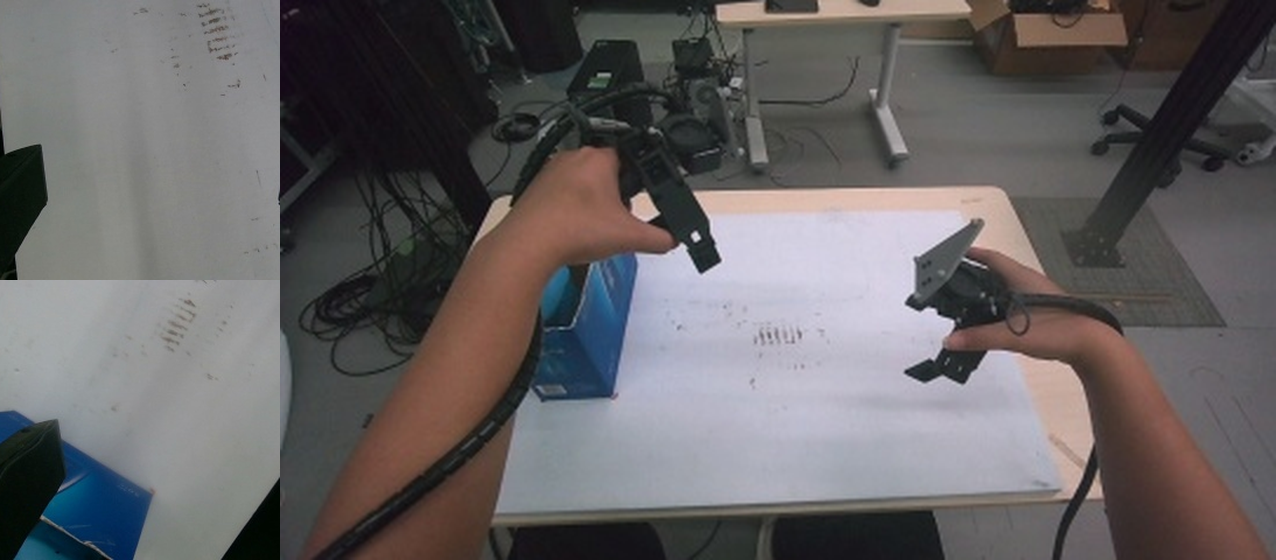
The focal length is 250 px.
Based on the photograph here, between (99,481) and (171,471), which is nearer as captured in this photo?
(99,481)

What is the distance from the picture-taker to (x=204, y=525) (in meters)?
0.374

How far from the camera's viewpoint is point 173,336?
347mm

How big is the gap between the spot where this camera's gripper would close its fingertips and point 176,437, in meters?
0.255

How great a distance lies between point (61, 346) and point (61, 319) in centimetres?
3.9

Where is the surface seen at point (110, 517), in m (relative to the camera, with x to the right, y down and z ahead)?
(-0.031, 0.105, 0.276)

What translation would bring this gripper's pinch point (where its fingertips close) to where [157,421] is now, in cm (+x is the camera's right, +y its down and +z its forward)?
(0.5, -0.5, 25.4)

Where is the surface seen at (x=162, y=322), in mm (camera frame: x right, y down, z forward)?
(32, -134, 347)

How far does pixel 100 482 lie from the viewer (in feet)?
1.087

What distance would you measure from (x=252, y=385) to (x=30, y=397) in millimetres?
322

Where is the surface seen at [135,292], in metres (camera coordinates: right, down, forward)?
(-0.005, -0.175, 0.348)

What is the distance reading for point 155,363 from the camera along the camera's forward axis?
0.356m

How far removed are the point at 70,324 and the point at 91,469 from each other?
20.6 cm

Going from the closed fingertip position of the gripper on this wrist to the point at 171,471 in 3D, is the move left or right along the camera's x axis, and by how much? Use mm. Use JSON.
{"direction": "right", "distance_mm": 27}

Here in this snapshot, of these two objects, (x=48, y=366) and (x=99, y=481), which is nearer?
(x=99, y=481)

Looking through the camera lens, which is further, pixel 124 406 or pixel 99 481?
pixel 124 406

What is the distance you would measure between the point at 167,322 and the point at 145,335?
35 millimetres

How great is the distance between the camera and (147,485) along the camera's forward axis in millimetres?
380

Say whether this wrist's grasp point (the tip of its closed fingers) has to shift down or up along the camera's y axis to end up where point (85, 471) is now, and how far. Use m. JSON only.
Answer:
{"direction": "down", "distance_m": 0.060}

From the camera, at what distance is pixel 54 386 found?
38.4 cm

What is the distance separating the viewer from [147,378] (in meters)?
0.360

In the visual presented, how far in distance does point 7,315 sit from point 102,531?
0.328 m

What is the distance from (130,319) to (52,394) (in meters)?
0.157

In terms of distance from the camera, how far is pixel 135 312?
0.351 metres

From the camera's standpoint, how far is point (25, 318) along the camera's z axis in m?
0.377
